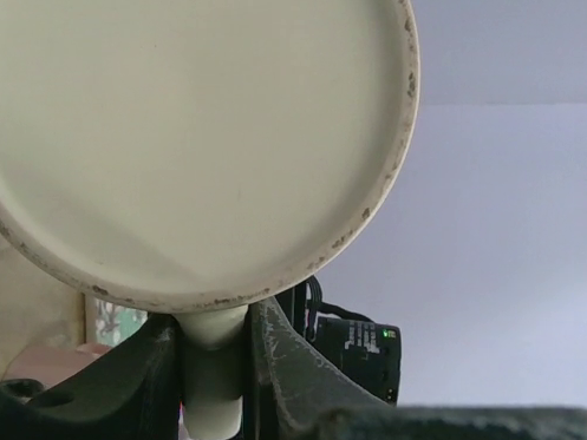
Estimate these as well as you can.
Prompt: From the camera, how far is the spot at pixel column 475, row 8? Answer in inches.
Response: 30.2 inches

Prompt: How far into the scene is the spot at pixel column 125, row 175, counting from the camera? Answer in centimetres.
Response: 9.9 centimetres

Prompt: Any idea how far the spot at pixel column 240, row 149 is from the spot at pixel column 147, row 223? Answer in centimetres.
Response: 2.4 centimetres

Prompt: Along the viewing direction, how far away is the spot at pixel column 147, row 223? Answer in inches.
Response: 4.0 inches

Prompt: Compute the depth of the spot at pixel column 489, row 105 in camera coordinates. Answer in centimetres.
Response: 93.4 centimetres

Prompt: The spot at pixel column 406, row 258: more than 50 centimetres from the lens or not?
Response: yes

